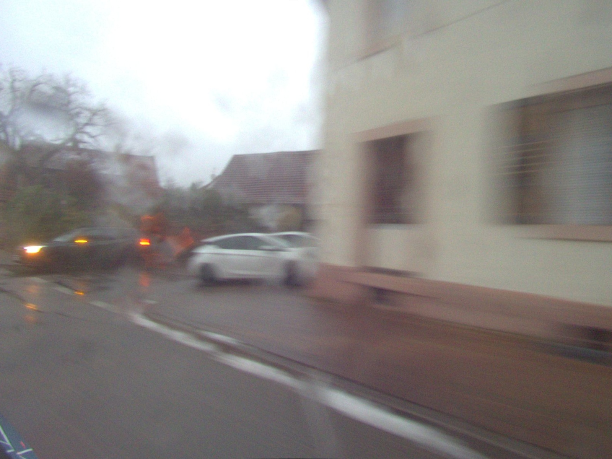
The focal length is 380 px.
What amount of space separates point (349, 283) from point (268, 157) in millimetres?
33849

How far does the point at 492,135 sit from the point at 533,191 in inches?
36.3

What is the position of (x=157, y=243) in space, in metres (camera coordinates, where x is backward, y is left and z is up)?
(-19.04, 7.50, -0.71)

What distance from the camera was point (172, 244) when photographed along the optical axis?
1957 centimetres

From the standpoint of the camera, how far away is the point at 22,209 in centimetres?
1996

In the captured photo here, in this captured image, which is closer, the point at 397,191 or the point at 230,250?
the point at 397,191

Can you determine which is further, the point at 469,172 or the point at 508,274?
the point at 469,172

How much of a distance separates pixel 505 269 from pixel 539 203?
90 cm

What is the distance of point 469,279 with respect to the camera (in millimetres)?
5383

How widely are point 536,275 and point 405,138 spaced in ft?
9.34

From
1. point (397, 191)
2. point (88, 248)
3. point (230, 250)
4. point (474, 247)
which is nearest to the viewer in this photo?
point (474, 247)

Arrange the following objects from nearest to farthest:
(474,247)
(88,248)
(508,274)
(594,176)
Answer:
(594,176) → (508,274) → (474,247) → (88,248)

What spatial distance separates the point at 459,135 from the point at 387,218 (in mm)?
1815

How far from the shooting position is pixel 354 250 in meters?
7.05

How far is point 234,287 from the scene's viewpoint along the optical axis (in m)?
10.6

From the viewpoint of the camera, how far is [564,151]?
4.64 meters

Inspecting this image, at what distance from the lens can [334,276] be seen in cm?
738

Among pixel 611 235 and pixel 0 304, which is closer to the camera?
pixel 611 235

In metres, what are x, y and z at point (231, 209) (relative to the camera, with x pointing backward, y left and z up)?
(-23.06, 4.50, 1.17)

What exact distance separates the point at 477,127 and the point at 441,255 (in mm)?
1817

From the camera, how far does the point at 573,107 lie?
4.63 meters

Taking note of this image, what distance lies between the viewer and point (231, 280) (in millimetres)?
10984

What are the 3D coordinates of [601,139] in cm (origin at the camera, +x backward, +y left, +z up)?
(-445, -338, 101)
